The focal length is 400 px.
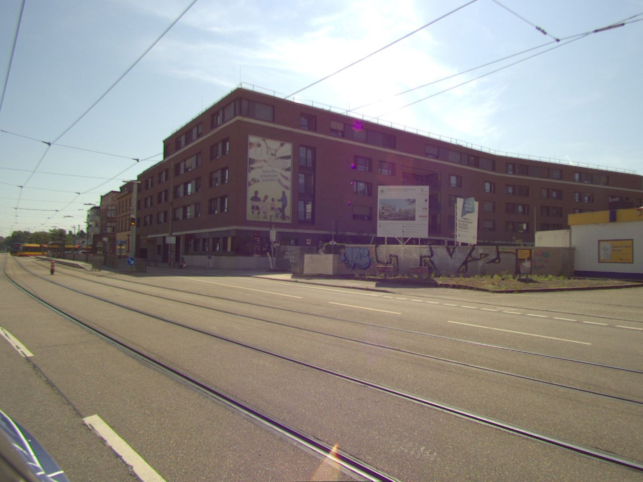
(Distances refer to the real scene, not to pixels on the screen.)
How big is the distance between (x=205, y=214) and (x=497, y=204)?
144 ft

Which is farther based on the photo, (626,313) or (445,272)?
(445,272)

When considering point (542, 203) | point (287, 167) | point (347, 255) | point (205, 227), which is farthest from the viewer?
point (542, 203)

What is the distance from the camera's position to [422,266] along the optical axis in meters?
24.1

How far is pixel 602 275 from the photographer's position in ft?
69.2

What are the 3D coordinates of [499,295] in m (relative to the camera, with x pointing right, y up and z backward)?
(7.17, -2.15, -15.83)

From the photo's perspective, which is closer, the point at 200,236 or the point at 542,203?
the point at 200,236

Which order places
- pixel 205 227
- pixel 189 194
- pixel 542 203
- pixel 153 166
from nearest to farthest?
pixel 205 227, pixel 189 194, pixel 542 203, pixel 153 166

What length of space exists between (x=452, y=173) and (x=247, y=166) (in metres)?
30.8

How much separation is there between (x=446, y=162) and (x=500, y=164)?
1240cm

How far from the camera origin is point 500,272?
2298 cm

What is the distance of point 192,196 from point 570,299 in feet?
141

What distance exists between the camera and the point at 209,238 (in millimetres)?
44341

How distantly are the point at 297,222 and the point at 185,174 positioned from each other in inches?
713

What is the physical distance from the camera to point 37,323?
8.51 m

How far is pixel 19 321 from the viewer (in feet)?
28.4

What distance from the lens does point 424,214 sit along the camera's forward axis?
917 inches

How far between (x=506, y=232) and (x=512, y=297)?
5253 cm

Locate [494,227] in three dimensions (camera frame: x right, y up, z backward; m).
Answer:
(27.10, 2.06, -61.34)

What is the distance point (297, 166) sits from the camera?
43.2 metres

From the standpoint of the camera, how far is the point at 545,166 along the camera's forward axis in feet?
215

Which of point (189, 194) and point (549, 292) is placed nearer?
point (549, 292)

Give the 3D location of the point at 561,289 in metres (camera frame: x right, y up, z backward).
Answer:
(10.16, -1.99, -16.53)
